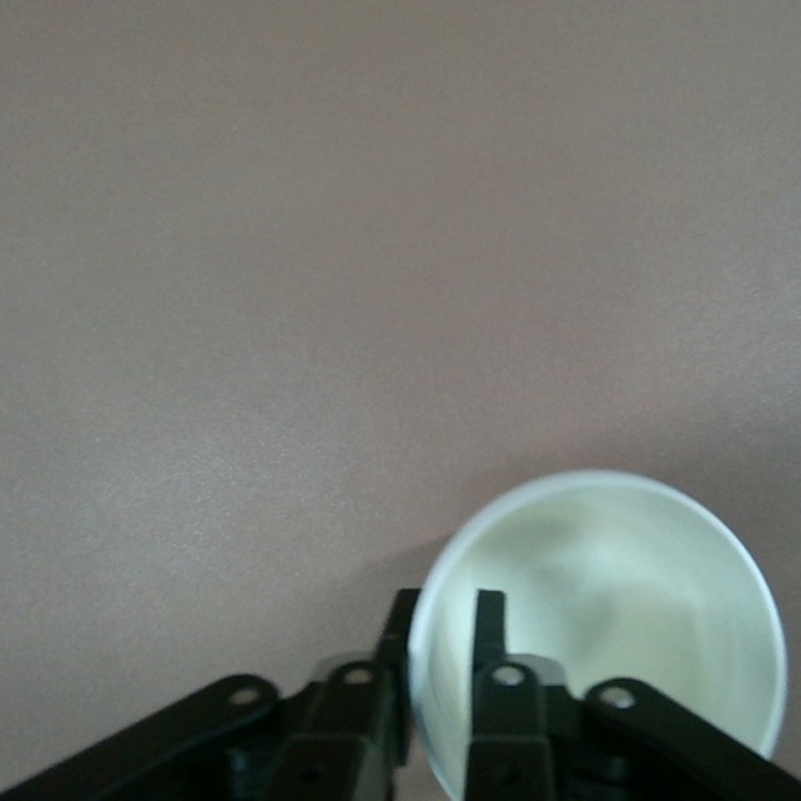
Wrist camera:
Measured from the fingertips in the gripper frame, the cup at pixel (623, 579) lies 50 millimetres right, 8 millimetres up and 30 millimetres forward.
